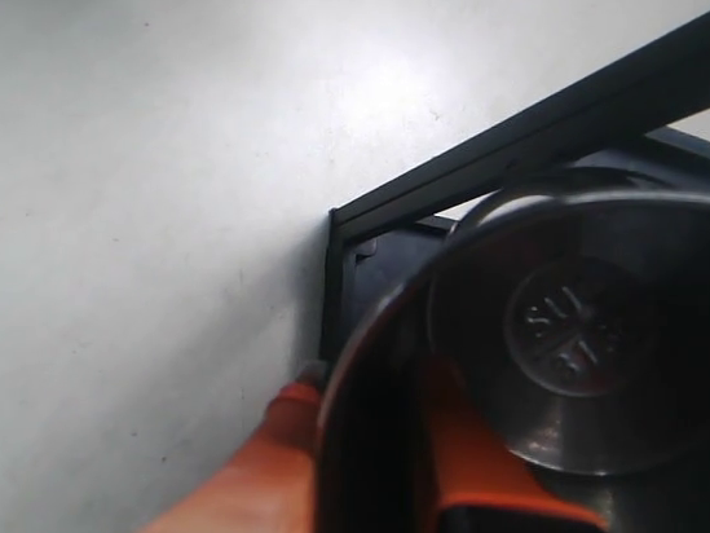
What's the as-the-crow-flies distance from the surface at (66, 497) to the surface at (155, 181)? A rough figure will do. The distance of the surface at (66, 497) from the surface at (155, 181) is about 6 inches.
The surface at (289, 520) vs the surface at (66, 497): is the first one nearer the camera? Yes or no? Yes.
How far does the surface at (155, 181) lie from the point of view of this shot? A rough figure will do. From where the picture was taken, the surface at (155, 181) is about 12 inches away.
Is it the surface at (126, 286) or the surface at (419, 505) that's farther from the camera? When the surface at (126, 286) and the surface at (419, 505) are compared by camera distance, the farther is the surface at (126, 286).
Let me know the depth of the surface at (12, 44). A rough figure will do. The range from the camera to the surface at (12, 44) is 12 inches.
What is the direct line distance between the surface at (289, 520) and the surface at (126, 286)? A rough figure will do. Between the surface at (289, 520) and the surface at (126, 286), the distance is 10 inches.
